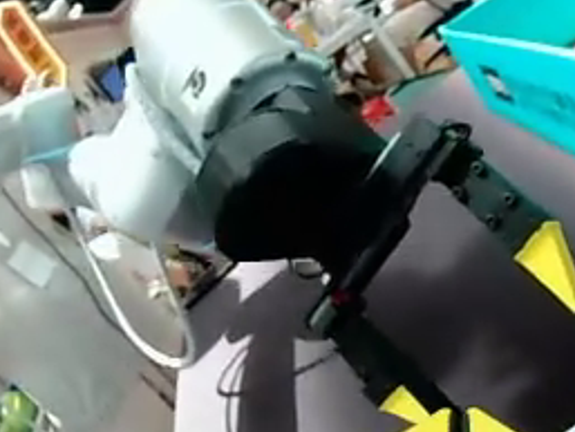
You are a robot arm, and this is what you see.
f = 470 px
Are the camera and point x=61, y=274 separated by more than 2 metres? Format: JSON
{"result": false}

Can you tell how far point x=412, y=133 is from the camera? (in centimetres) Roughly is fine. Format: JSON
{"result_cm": 21}

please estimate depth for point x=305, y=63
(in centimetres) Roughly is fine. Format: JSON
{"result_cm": 27}

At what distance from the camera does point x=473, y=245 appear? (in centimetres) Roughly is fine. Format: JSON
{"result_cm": 45}

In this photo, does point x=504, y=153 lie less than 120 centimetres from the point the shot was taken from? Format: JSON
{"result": true}

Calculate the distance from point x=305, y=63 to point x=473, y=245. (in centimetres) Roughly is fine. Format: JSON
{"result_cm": 28}

